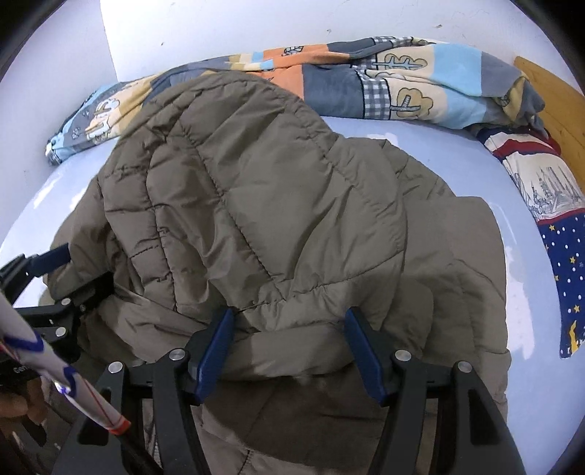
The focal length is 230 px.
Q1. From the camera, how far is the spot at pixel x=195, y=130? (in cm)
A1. I'd estimate 12.8 centimeters.

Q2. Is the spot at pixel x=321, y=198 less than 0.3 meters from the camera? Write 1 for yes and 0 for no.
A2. 1

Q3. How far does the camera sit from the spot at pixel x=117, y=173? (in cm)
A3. 11.8 centimeters or so.

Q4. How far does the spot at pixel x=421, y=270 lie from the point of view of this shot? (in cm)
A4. The camera is 12.7 centimeters from the spot at pixel x=421, y=270.

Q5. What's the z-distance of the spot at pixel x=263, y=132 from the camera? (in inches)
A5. Roughly 5.2 inches from the viewpoint.

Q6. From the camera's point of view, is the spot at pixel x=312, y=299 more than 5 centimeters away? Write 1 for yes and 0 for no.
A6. 1

